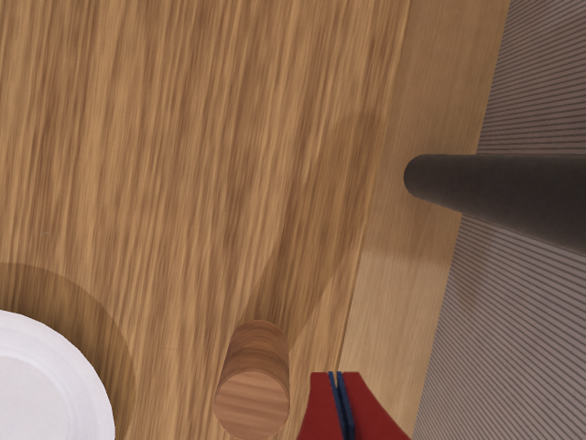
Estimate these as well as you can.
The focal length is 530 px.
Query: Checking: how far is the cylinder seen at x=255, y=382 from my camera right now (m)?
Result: 0.236 metres
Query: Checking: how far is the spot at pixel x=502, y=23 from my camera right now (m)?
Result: 1.037 metres
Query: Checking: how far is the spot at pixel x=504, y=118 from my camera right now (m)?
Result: 0.957 metres
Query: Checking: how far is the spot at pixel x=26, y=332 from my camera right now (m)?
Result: 0.291 metres
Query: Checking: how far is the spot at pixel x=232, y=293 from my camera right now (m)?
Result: 0.304 metres
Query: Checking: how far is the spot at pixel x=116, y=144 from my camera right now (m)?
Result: 0.292 metres
